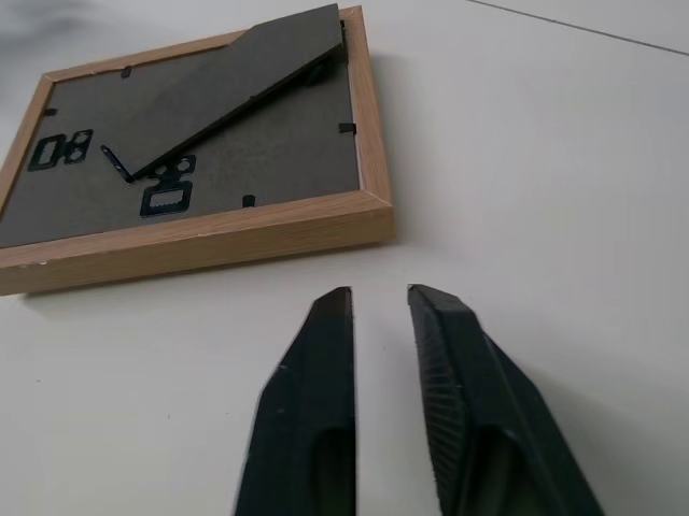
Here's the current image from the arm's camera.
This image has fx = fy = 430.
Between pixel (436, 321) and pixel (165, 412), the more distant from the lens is pixel (165, 412).
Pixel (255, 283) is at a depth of 15.5 cm.
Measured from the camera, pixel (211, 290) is 15.6 cm away.
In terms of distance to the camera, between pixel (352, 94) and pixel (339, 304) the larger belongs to pixel (352, 94).
